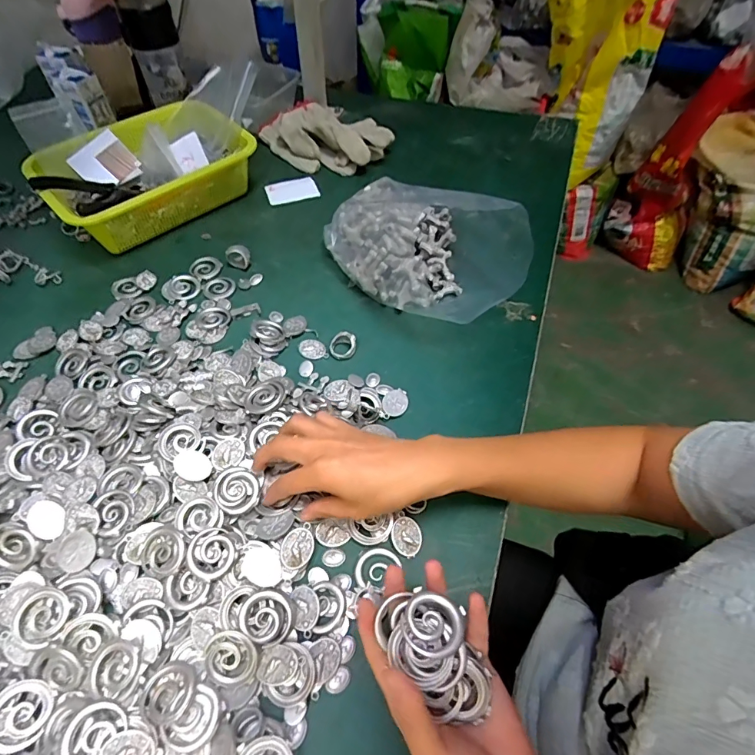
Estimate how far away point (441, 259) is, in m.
0.475
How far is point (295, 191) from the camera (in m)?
0.648
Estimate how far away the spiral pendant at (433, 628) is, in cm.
26.8
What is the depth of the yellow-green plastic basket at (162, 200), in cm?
60.1
